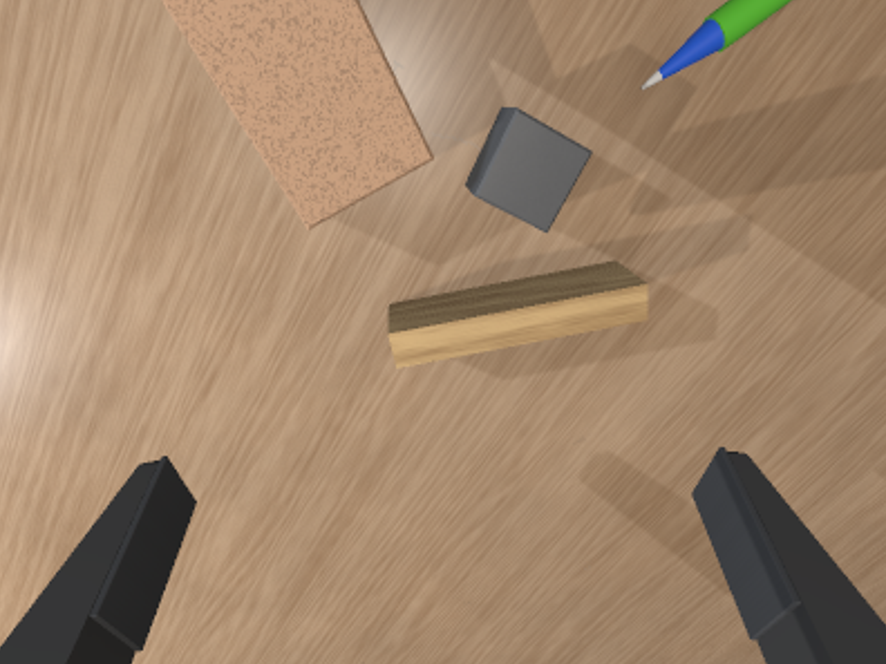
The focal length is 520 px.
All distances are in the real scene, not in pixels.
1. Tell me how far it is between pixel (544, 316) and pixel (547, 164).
approx. 4.0 centimetres
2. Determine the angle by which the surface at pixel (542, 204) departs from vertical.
approx. 90°
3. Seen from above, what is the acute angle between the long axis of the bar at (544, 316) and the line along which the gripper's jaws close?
approx. 9°
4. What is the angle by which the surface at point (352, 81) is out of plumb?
approx. 90°
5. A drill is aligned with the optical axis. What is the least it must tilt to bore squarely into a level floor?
approx. 23°
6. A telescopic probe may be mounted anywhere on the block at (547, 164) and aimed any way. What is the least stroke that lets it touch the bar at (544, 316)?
approx. 1.9 centimetres
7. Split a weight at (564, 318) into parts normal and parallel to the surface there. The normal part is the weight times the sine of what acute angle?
approx. 90°
